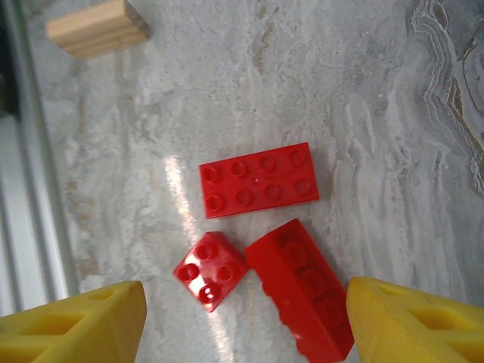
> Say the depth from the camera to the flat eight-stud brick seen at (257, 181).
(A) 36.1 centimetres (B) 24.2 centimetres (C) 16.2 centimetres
(C) 16.2 centimetres
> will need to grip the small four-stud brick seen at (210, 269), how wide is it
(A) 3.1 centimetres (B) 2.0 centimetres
(A) 3.1 centimetres
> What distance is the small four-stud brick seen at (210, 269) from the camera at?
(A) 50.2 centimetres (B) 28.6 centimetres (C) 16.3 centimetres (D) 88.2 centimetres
(C) 16.3 centimetres
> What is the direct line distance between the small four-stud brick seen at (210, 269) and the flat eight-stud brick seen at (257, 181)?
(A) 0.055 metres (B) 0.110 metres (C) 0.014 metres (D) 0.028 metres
(A) 0.055 metres
